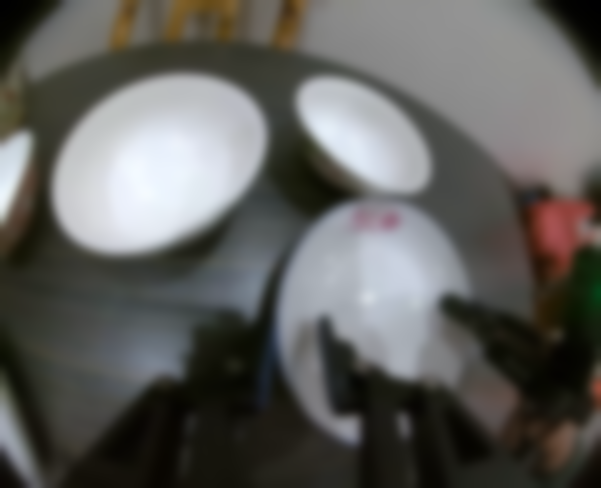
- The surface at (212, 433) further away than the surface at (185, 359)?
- No.
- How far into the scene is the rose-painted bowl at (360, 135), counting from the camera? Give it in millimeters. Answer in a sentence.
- The distance between the lens and the rose-painted bowl at (360, 135) is 202 millimeters.
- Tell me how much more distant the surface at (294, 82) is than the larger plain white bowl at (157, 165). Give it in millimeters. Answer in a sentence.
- The surface at (294, 82) sits deeper in the scene than the larger plain white bowl at (157, 165), by 86 millimeters.
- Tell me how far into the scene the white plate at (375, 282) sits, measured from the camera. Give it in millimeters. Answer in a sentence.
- The depth of the white plate at (375, 282) is 169 millimeters.
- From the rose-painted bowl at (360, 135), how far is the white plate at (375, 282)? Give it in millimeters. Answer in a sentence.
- Measured in 3D, the distance from the rose-painted bowl at (360, 135) to the white plate at (375, 282) is 145 millimeters.
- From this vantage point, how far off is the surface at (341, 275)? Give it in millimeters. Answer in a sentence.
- By my estimate, the surface at (341, 275) is 159 millimeters from the camera.
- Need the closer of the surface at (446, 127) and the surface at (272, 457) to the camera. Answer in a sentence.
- Out of the surface at (446, 127) and the surface at (272, 457), closest to the camera is the surface at (272, 457).
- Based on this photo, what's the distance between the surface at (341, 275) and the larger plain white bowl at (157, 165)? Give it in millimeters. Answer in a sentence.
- From the surface at (341, 275) to the larger plain white bowl at (157, 165) it is 162 millimeters.
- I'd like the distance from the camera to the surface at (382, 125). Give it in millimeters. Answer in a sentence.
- Relative to the camera, the surface at (382, 125) sits at a depth of 195 millimeters.
